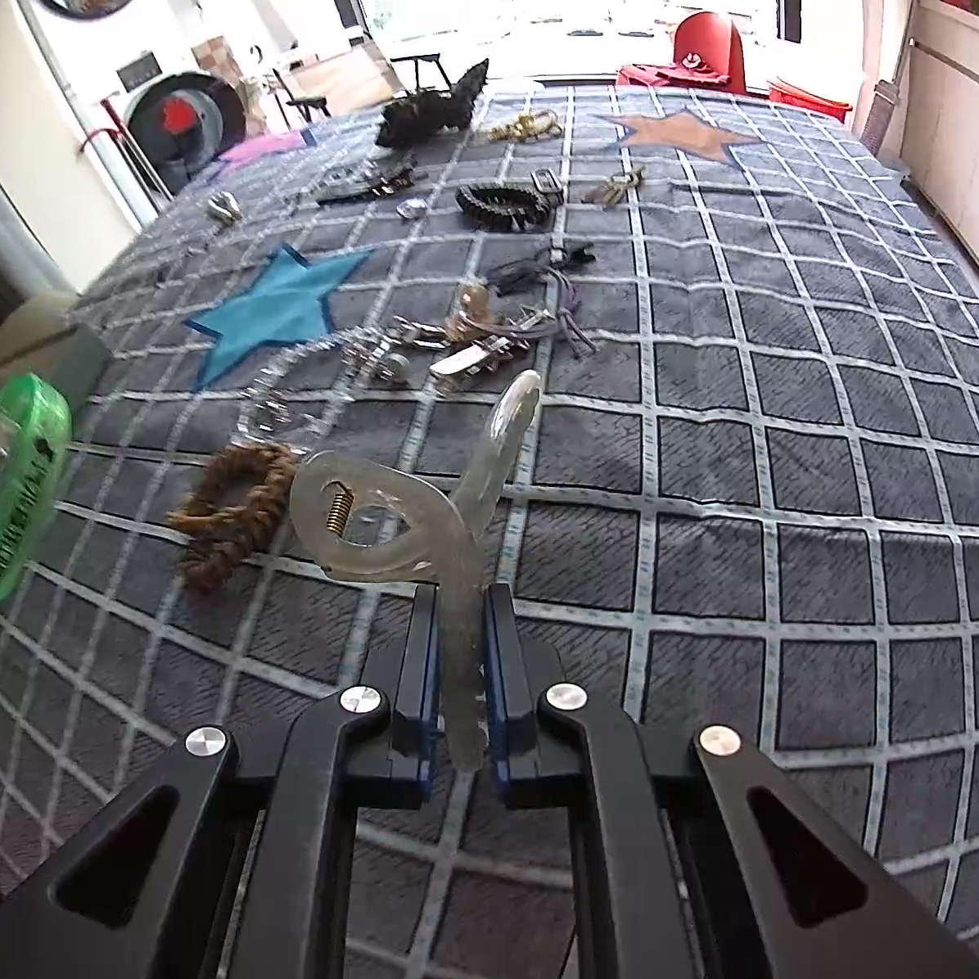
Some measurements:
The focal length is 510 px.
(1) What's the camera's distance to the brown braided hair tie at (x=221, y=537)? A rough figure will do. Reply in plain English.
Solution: Seen from the camera, the brown braided hair tie at (x=221, y=537) lies at a depth of 17 cm.
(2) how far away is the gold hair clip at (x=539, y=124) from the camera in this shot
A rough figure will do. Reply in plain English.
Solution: From the lens, the gold hair clip at (x=539, y=124) is about 34 cm away.
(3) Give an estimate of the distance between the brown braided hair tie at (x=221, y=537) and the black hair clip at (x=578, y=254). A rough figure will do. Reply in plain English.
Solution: The estimated distance from the black hair clip at (x=578, y=254) to the brown braided hair tie at (x=221, y=537) is 21 cm.
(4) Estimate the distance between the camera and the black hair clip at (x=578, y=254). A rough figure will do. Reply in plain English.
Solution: Looking through the camera, the black hair clip at (x=578, y=254) is about 23 cm away.
